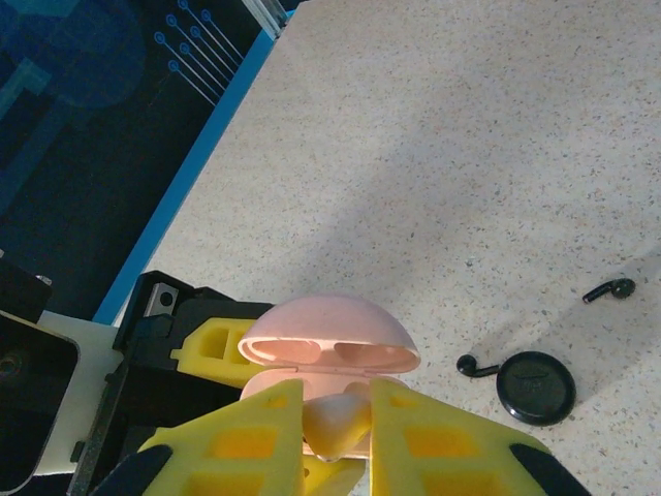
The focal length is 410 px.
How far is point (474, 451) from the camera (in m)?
0.06
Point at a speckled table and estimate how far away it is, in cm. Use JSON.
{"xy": [465, 155], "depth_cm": 40.2}
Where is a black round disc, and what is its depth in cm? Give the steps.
Location: (536, 388)
Edge pixels: (536, 351), (536, 425)
Span in the image = 425 - 351 = 74 px
Physical span ≈ 4.8 cm
Distance from the camera = focal length * physical span / span in the image = 410 * 4.8 / 74 = 26.6 cm
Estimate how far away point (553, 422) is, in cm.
26.0
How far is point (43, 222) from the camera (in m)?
0.56
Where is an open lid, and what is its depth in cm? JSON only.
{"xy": [331, 333], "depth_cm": 9.7}
